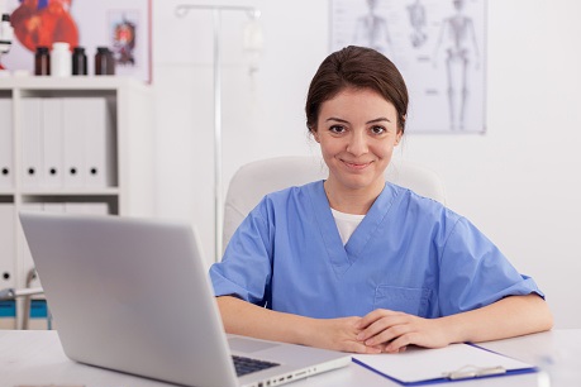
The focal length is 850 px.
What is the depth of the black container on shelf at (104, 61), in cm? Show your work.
Edge pixels: (104, 46), (104, 75)
Physical size ≈ 9.0 cm
Size in pixels = 75 - 46 = 29 px
Distance from the camera = focal length · physical size / size in pixels = 850 · 9.0 / 29 = 263.8 cm
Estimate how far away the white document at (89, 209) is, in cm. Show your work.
Edge pixels: (64, 208), (109, 208)
Physical size ≈ 13.9 cm
Size in pixels = 109 - 64 = 45 px
Distance from the camera = focal length · physical size / size in pixels = 850 · 13.9 / 45 = 262.6 cm
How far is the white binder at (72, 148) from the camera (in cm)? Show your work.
Edge pixels: (73, 98), (75, 188)
Physical size ≈ 27.9 cm
Size in pixels = √((75 - 73)² + (188 - 98)²) = 90 px
Distance from the camera = focal length · physical size / size in pixels = 850 · 27.9 / 90 = 263.5 cm
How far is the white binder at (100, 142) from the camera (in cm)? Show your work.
Edge pixels: (96, 98), (100, 187)
Physical size ≈ 27.6 cm
Size in pixels = √((100 - 96)² + (187 - 98)²) = 89 px
Distance from the camera = focal length · physical size / size in pixels = 850 · 27.6 / 89 = 263.6 cm
